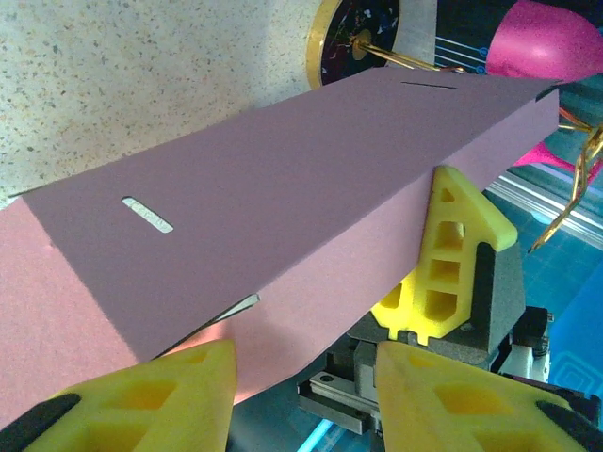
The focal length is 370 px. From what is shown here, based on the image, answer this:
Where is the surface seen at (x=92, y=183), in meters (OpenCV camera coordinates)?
(-0.082, -0.017, 0.143)

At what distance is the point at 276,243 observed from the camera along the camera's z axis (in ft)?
0.341

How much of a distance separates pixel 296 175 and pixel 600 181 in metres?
0.693

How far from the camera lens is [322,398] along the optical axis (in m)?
0.151

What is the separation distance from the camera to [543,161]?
0.435 meters

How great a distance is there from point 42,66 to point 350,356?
10.66 inches

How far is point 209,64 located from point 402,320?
0.302 meters

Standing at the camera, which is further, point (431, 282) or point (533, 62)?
point (533, 62)

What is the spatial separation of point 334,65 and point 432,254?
363 mm

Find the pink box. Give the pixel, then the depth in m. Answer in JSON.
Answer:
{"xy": [283, 217], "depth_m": 0.115}

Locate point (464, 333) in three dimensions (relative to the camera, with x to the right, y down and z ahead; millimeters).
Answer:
(51, 34, 114)

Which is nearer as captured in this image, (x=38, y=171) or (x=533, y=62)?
(x=38, y=171)

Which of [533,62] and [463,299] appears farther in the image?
[533,62]

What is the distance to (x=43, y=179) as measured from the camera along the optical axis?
0.937 ft

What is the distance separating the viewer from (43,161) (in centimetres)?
27.8

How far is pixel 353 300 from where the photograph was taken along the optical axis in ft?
0.378

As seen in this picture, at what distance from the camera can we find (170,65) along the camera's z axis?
12.17 inches

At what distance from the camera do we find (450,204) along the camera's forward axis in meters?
0.129
